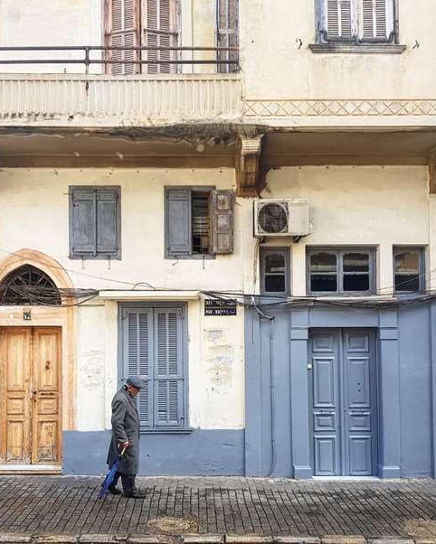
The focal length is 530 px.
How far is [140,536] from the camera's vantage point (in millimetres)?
5954

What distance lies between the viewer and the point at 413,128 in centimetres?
743

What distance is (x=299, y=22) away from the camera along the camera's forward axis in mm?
7583

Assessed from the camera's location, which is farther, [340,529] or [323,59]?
[323,59]

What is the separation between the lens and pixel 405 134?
25.0 ft

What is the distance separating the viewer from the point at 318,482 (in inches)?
314

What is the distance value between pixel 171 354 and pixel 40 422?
2.36 meters

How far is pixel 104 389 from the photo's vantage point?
26.7 feet

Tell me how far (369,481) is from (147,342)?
3.97 metres

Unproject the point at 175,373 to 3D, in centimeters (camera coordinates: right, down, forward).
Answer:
(-65, 158, 820)

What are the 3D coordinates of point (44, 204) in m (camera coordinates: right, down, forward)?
(-2.70, -1.05, 8.25)

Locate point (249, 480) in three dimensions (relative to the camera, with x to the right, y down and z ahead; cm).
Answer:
(47, 312, 794)

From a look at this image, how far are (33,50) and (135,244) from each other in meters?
3.11

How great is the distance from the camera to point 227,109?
7549 millimetres

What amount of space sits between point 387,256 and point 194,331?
3229 mm

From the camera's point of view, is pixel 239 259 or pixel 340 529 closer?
pixel 340 529

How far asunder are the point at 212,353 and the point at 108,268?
6.82 ft

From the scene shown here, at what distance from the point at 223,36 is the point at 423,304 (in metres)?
5.19

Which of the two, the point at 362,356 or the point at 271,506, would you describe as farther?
the point at 362,356

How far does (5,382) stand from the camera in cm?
832

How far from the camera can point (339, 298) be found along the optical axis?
8.26m
